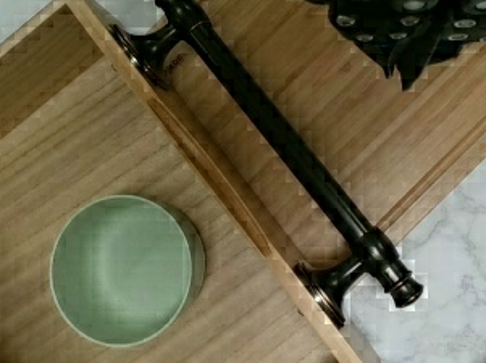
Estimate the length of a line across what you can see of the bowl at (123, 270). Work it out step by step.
True size ≈ 11.5 cm
Edge pixels: (73, 216), (175, 318)
Size in pixels = √((175 − 73)² + (318 − 216)²) = 144 px
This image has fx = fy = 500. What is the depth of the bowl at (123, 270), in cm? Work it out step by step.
Distance from the camera = focal length × true size / size in pixels = 500 × 11.5 / 144 = 39.9 cm
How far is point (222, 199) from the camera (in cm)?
34.4
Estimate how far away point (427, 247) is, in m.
0.438
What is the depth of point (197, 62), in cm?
45.5
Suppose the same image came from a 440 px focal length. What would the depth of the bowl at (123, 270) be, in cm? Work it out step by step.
Distance from the camera = focal length × true size / size in pixels = 440 × 11.5 / 144 = 35.1 cm
